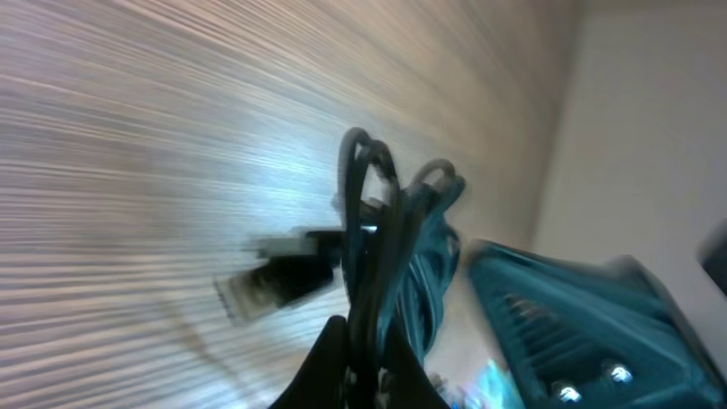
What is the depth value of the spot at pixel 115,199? 18.8 cm
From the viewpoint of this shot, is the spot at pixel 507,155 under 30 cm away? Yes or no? No
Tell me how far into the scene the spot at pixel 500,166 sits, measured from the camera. 59.7 cm
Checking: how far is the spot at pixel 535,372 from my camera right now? 14.7 cm
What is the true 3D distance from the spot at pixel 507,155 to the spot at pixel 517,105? 8.3 cm
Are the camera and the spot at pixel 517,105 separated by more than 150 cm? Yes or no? No
